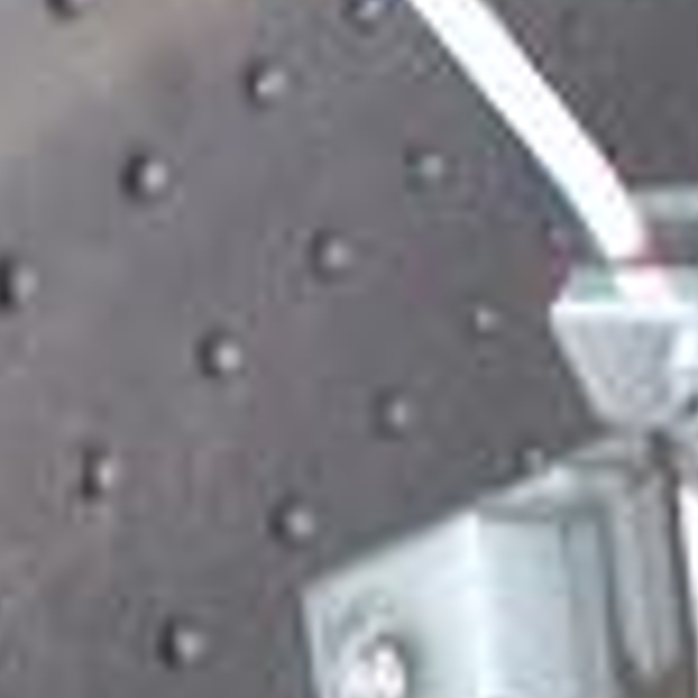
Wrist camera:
The spot at (610, 610) — depth in cm? Leave out the unit. -> 17.9
From this vantage point, how far off is the fixture at pixel (509, 610) in cm? Leave out the unit. -> 17.0
How far would I have to move to get from the fixture at pixel (509, 610) to the spot at (243, 142) in a straight line in cm? Leave out the unit. -> 7.8
